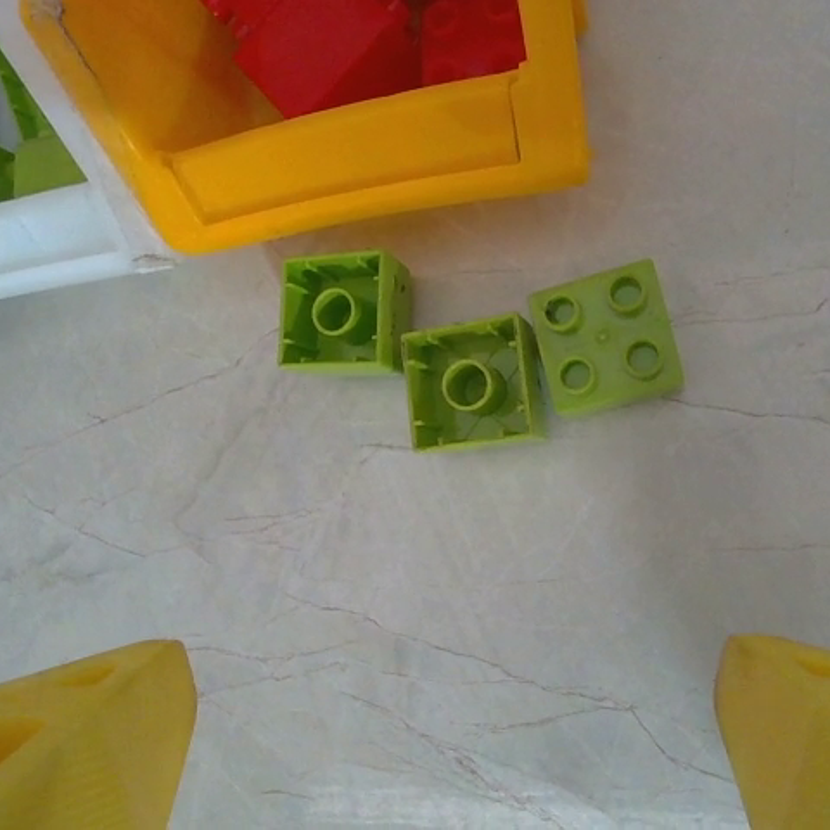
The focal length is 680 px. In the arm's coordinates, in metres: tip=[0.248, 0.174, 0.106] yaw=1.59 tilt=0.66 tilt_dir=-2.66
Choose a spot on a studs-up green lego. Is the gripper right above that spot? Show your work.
Studs-up green lego: at (606, 329)
Going straight down, the gripper lands at: (567, 587)
Offset right in the picture ≈ 0.015 m
Offset up in the picture ≈ 0.064 m
Picture right, in the arm's axes = (cos(yaw), sin(yaw)) = (cos(1.59), sin(1.59)) = (-0.019, 1.000)
Picture up, in the arm's axes = (-sin(yaw), cos(yaw)) = (-1.000, -0.019)
Move = offset right * picture right + offset up * picture up = 0.015 * (-0.019, 1.000) + 0.064 * (-1.000, -0.019) = (-0.064, 0.014) m
New position = tip + move = (0.248, 0.174) + (-0.064, 0.014) = (0.184, 0.188) m
Length of the move = sqrt((-0.064)^2 + 0.014^2) = 0.066 m
Lined up (within 0.02 m)? 0.066 >= 0.02, so no
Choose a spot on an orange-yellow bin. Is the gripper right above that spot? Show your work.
Orange-yellow bin: at (225, 173)
Going straight down, the gripper lands at: (567, 587)
Offset right in the picture ≈ -0.077 m
Offset up in the picture ≈ 0.108 m
Picture right, in the arm's axes = (cos(yaw), sin(yaw)) = (cos(1.59), sin(1.59)) = (-0.019, 1.000)
Picture up, in the arm's axes = (-sin(yaw), cos(yaw)) = (-1.000, -0.019)
Move = offset right * picture right + offset up * picture up = -0.077 * (-0.019, 1.000) + 0.108 * (-1.000, -0.019) = (-0.107, -0.079) m
New position = tip + move = (0.248, 0.174) + (-0.107, -0.079) = (0.141, 0.095) m
Length of the move = sqrt((-0.107)^2 + (-0.079)^2) = 0.133 m
Lined up (within 0.02 m)? 0.133 >= 0.02, so no
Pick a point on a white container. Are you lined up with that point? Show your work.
White container: at (87, 232)
Going straight down, the gripper lands at: (567, 587)
Offset right in the picture ≈ -0.130 m
Offset up in the picture ≈ 0.104 m
Picture right, in the arm's axes = (cos(yaw), sin(yaw)) = (cos(1.59), sin(1.59)) = (-0.019, 1.000)
Picture up, in the arm's axes = (-sin(yaw), cos(yaw)) = (-1.000, -0.019)
Move = offset right * picture right + offset up * picture up = -0.130 * (-0.019, 1.000) + 0.104 * (-1.000, -0.019) = (-0.102, -0.132) m
New position = tip + move = (0.248, 0.174) + (-0.102, -0.132) = (0.146, 0.042) m
Length of the move = sqrt((-0.102)^2 + (-0.132)^2) = 0.167 m
Lined up (within 0.02 m)? 0.167 >= 0.02, so no
